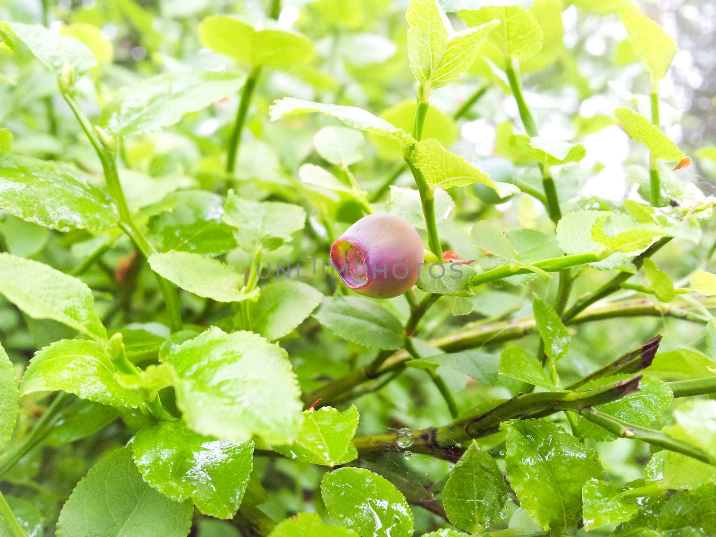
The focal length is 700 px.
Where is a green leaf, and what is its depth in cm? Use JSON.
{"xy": [342, 115], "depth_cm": 5.2}
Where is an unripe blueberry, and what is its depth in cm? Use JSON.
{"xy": [379, 256], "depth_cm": 5.7}
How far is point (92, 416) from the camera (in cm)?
7.4
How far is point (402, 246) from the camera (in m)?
0.057
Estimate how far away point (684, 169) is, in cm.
7.5
